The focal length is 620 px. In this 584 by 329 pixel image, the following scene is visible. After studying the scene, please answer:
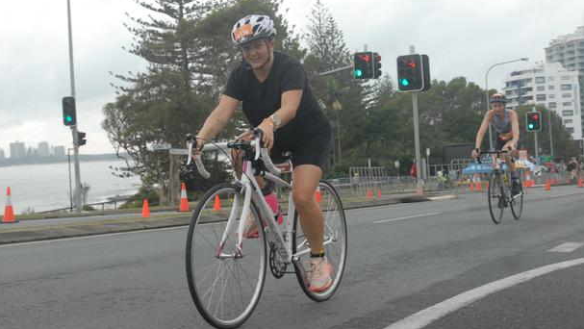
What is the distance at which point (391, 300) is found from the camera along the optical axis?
4.31 metres

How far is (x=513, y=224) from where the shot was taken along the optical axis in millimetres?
9425

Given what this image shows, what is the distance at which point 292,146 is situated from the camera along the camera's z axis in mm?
4250

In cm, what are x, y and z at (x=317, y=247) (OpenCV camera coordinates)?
(18, 58, 431)

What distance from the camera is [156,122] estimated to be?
3451 cm

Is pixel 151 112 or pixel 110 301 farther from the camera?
pixel 151 112

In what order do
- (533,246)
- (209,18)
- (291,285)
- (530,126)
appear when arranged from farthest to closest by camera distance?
(209,18), (530,126), (533,246), (291,285)

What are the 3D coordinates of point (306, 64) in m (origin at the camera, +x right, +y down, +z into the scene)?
(1.06, -7.32, 45.69)

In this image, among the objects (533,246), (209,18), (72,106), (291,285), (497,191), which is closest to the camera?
(291,285)

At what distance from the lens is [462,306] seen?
403 cm

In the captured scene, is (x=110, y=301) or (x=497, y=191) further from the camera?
(x=497, y=191)

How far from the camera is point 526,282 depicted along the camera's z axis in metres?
4.74

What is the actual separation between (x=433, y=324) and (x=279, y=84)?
5.76 ft

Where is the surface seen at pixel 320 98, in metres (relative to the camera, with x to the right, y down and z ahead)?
(2.46, -5.61, 52.91)

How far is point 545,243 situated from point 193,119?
30.5 m

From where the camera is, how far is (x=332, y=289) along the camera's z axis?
4.53 m

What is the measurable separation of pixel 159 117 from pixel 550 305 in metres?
31.8

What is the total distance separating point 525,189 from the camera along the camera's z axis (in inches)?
1122

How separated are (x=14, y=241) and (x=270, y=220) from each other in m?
6.94

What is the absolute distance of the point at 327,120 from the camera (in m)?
4.39

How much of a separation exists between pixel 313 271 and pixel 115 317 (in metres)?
1.32

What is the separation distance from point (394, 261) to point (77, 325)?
3.27 metres

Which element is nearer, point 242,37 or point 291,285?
point 242,37
